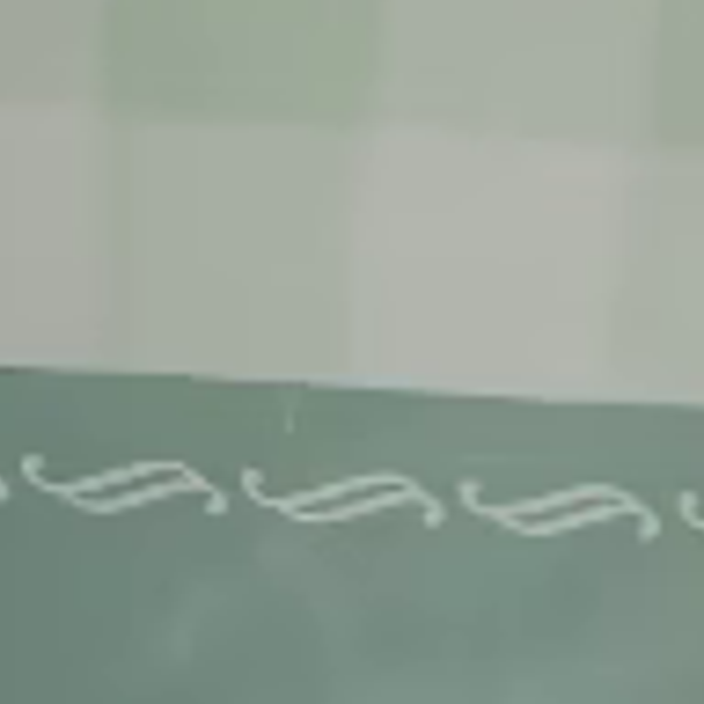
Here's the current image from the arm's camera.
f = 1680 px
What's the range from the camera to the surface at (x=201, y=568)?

Maybe 281 millimeters.

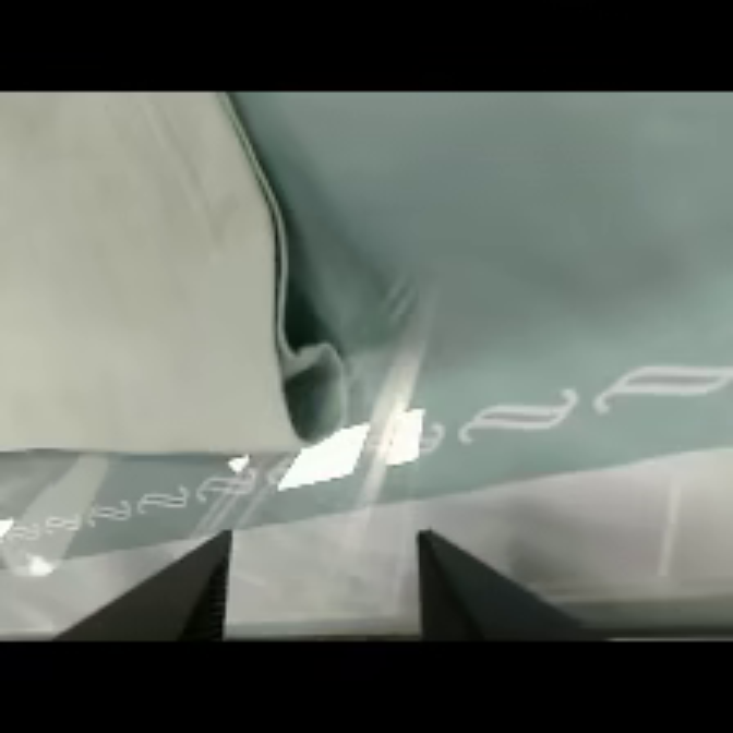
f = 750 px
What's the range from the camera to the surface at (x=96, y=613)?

Maybe 141 millimeters.

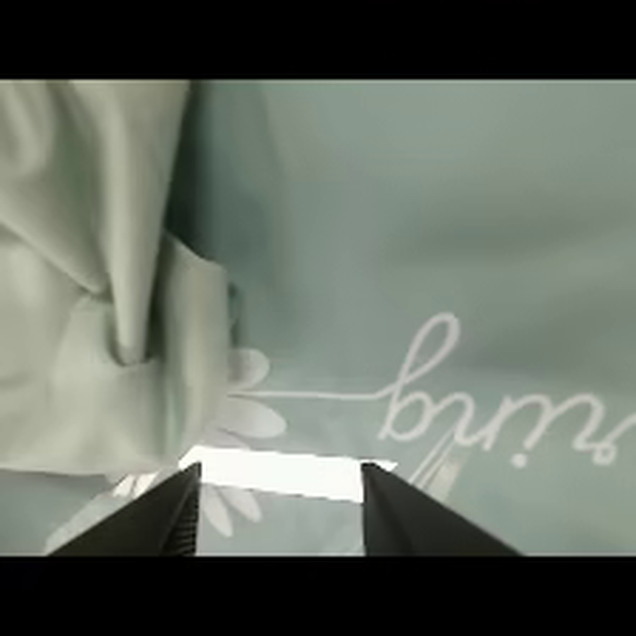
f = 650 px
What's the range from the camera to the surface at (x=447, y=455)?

Maybe 184 millimeters.

